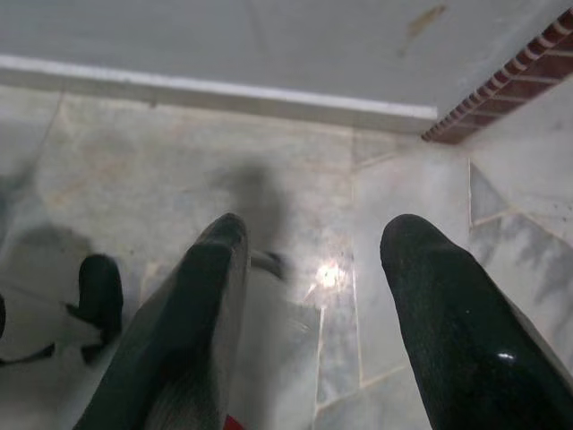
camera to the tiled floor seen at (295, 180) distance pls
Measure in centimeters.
Roughly 66.6 cm.
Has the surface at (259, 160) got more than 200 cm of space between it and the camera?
no
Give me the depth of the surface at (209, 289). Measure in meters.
Depth: 0.064 m.
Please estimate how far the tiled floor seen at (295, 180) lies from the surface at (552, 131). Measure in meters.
Straight line: 0.484 m.
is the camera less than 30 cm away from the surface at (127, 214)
no
